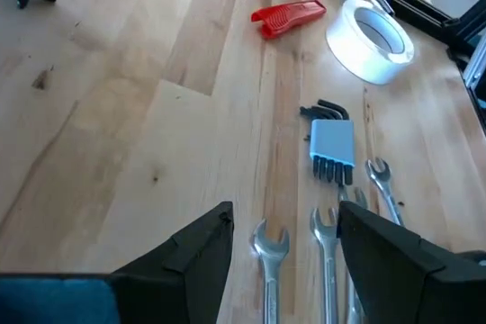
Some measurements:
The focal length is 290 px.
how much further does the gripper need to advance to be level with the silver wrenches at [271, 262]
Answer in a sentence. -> Looking down the gripper's axis, the fingertips are behind the silver wrenches at [271, 262] by 0.071 m.
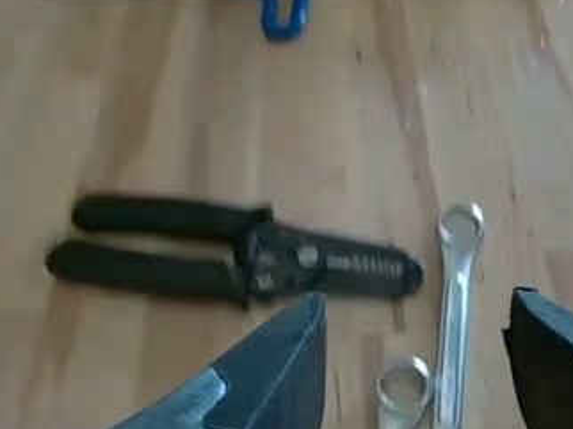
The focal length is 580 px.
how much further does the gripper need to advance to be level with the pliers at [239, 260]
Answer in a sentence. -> Looking down the gripper's axis, the fingertips are behind the pliers at [239, 260] by 0.134 m.
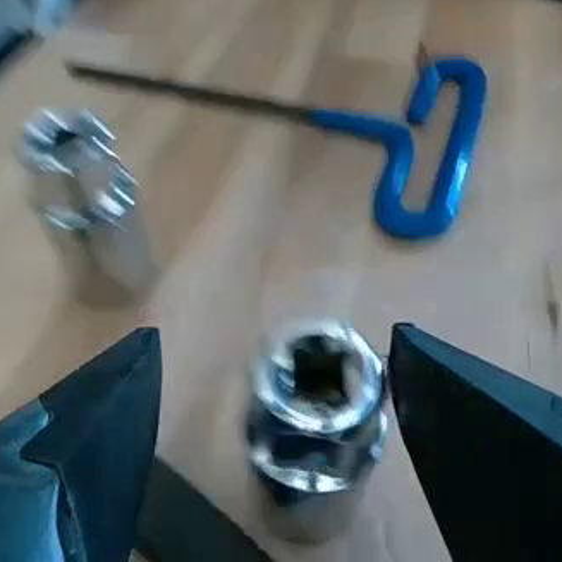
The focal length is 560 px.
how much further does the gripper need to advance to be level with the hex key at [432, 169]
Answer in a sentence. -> Looking down the gripper's axis, the fingertips are behind the hex key at [432, 169] by 0.105 m.
